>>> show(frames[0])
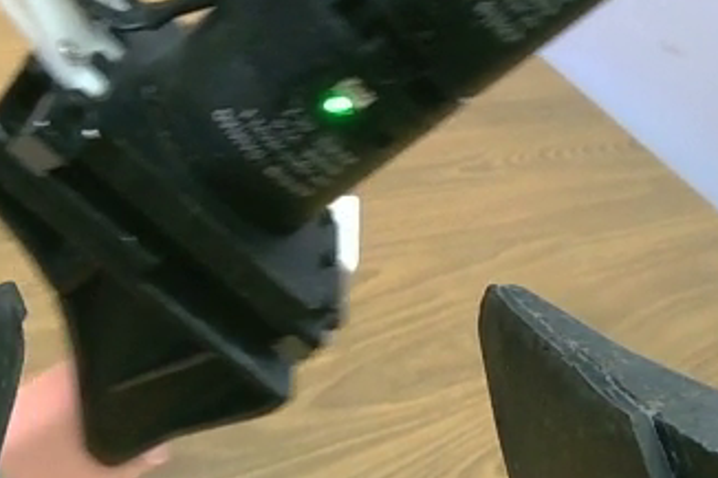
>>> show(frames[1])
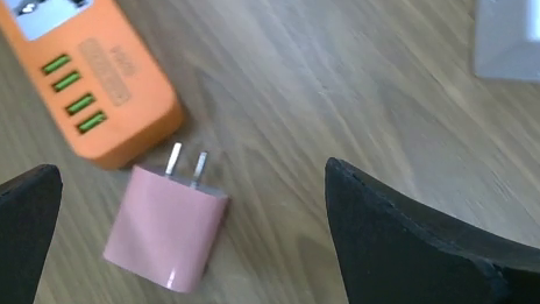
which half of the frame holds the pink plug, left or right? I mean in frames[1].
Left.
